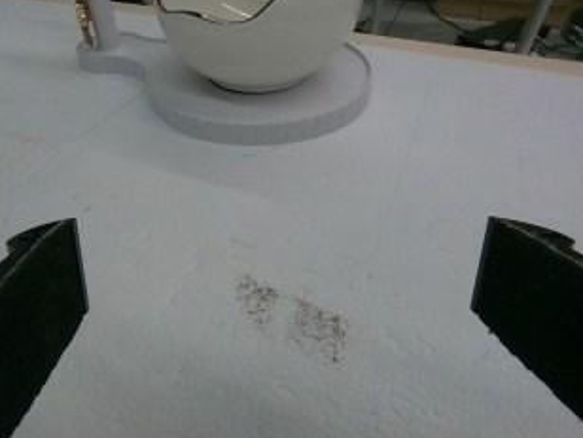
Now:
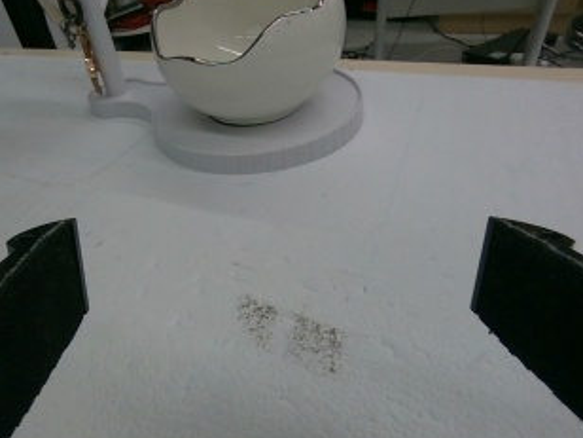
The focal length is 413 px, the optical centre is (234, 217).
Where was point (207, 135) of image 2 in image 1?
[207, 100]
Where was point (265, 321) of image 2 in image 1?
[265, 304]
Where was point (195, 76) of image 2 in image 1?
[201, 35]
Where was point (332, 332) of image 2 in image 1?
[335, 320]
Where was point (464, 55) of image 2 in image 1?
[458, 40]
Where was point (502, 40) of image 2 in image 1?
[497, 28]
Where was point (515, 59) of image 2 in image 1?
[508, 48]
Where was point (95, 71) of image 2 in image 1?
[86, 19]
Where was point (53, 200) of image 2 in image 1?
[37, 157]
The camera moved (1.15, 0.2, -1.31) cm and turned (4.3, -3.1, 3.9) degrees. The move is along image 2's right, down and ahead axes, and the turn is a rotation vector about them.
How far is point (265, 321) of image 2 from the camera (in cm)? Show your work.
In image 1: (265, 304)
Lens distortion: small
Without the rotation = (265, 304) rotated by (-4.3, 3.1, -3.9) degrees = (295, 334)
Parallax in x = 295 - 265 = 30 px
Pixels from centre = 295 - 234 = 61 px
Depth = (focal length * move right - pixels from centre * move ahead) / parallax = (413 * 1.15 - 61 * (-1.31)) / 30 = (474.95 - (-79.91)) / 30 = 554.86 / 30 = 18.5 cm
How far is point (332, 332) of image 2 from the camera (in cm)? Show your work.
In image 1: (335, 320)
Lens distortion: small
Without the rotation = (335, 320) rotated by (-4.3, 3.1, -3.9) degrees = (370, 347)
Parallax in x = 370 - 332 = 38 px
Pixels from centre = 370 - 234 = 136 px
Depth = (focal length * move right - pixels from centre * move ahead) / parallax = (413 * 1.15 - 136 * (-1.31)) / 38 = (474.95 - (-178.16)) / 38 = 653.11 / 38 = 17.2 cm
